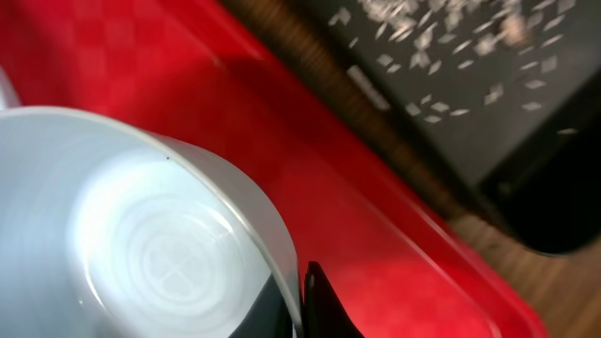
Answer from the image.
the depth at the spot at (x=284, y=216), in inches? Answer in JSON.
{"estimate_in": 5.6}
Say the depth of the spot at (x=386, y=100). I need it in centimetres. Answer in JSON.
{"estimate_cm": 14.3}
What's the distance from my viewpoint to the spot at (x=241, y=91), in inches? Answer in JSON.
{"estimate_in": 5.4}
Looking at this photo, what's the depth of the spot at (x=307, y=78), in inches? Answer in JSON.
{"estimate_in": 5.5}
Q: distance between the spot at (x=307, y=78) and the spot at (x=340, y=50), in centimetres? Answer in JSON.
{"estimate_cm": 2.0}
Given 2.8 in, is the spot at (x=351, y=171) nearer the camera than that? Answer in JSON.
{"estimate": false}
